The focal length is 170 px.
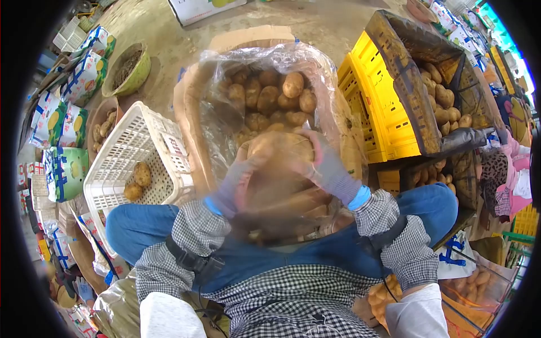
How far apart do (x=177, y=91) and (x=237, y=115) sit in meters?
0.236

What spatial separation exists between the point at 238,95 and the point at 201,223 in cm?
44.0

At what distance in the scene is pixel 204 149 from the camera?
1.473ft

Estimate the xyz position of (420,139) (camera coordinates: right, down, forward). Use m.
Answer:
(0.325, -0.069, 0.303)

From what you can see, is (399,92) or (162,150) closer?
(399,92)

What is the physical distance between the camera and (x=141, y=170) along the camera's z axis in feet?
1.963

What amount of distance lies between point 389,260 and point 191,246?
35.5cm

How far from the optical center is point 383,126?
0.455 meters

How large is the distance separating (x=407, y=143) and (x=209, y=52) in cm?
62.4

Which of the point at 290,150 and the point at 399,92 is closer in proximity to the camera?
the point at 290,150

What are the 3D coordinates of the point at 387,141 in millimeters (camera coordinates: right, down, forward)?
(323, -85, 451)

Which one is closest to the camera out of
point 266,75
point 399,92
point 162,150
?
point 399,92

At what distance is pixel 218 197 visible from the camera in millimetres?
265

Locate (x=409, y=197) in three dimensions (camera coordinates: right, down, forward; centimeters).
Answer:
(28.2, 6.2, 29.8)

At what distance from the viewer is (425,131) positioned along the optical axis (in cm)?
27.9

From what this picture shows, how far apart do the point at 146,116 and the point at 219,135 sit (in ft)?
0.827

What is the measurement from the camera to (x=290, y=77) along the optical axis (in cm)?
50.5

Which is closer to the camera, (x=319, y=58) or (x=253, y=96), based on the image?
(x=319, y=58)

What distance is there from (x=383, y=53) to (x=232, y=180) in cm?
49.6

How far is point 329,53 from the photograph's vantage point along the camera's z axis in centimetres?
72.0

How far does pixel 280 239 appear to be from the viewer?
2.190 ft

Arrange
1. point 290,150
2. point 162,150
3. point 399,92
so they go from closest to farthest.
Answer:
1. point 290,150
2. point 399,92
3. point 162,150

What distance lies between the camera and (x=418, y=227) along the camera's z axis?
225 mm
